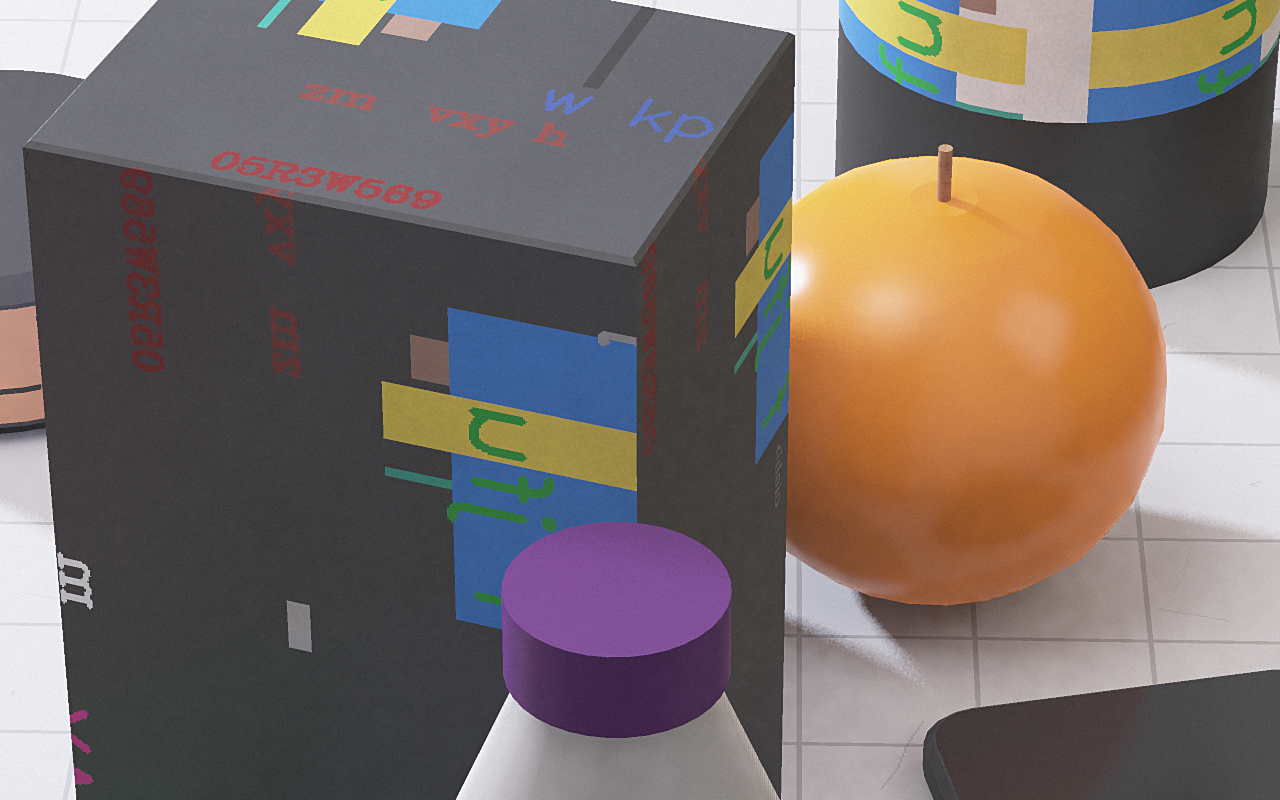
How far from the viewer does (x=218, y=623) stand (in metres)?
0.720

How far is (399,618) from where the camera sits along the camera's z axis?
707mm

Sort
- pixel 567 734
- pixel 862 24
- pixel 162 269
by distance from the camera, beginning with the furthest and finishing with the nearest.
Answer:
pixel 862 24
pixel 162 269
pixel 567 734

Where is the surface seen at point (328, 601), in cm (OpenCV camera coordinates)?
(-4.5, 2.9, 71.0)

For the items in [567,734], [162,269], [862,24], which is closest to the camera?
[567,734]

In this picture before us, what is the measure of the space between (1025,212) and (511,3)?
16.2 centimetres

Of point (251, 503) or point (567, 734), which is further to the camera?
point (251, 503)

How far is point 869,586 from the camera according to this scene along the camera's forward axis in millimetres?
861

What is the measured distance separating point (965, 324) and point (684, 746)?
209mm

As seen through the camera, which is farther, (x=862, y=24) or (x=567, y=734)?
(x=862, y=24)

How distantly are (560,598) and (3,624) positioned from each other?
260mm

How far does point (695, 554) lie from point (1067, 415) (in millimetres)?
204

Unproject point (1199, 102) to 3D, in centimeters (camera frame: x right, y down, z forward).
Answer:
(10.8, -5.7, 95.0)

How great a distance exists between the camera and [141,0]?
106.6 centimetres

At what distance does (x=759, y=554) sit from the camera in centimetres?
74.8

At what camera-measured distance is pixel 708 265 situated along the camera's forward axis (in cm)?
69.2

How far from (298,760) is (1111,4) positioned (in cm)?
27.6

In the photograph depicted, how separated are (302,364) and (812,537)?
18.6 centimetres

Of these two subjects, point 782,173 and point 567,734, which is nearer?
point 567,734

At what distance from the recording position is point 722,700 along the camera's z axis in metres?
0.650

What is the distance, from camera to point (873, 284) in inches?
33.09

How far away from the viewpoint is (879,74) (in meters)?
0.961

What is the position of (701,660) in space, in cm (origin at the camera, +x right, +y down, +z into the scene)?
(0.8, 3.4, 63.4)
